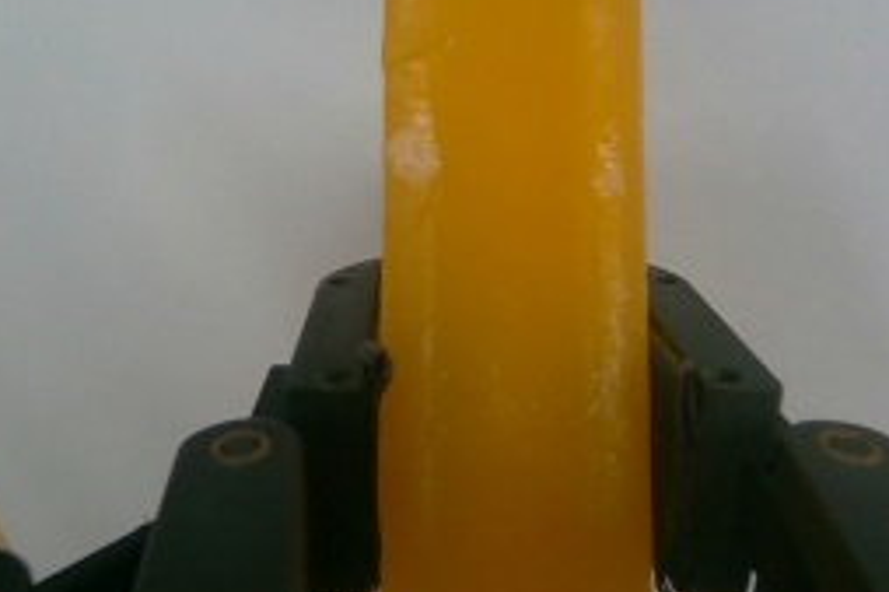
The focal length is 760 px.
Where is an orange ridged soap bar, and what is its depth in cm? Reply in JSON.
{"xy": [512, 467], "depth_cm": 8.0}
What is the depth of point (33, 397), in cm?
18.3
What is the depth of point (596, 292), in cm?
8.2
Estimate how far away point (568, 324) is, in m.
0.081
